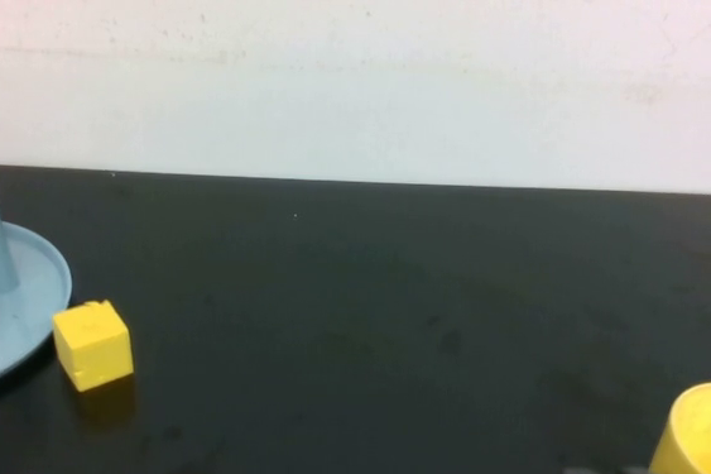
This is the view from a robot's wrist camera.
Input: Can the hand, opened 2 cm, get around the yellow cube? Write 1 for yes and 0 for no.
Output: 0
